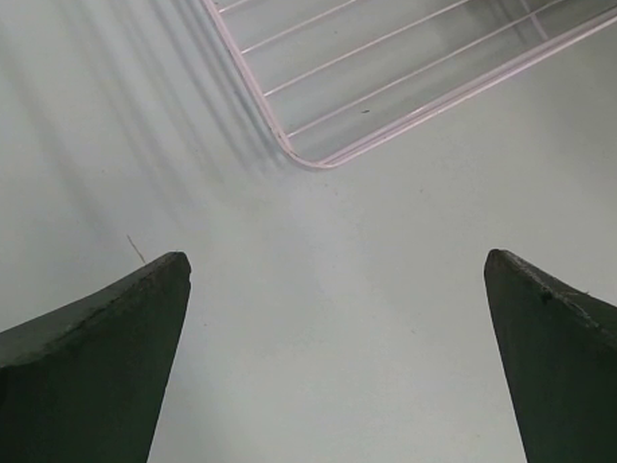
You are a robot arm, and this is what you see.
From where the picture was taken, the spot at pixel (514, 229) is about 13.8 inches away.
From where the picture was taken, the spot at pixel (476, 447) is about 13.4 inches away.
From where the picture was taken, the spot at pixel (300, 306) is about 13.1 inches away.
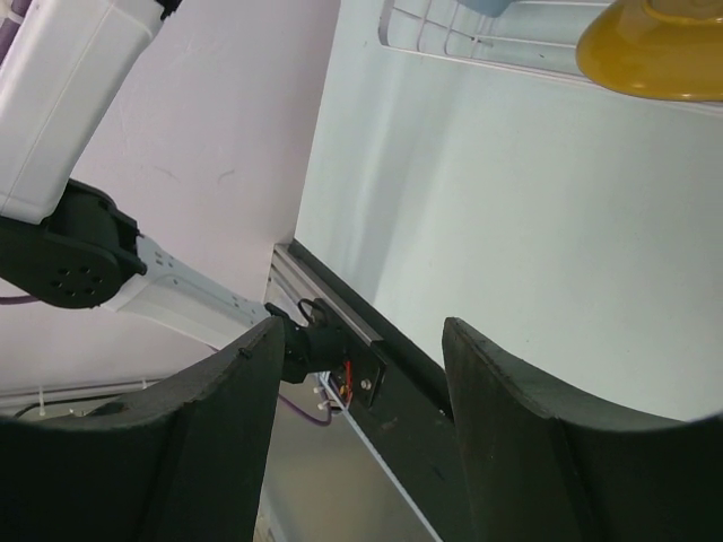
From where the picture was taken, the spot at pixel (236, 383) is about 3.7 inches away.
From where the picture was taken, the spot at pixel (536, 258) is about 14.7 inches away.
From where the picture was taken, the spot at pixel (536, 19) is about 14.7 inches away.
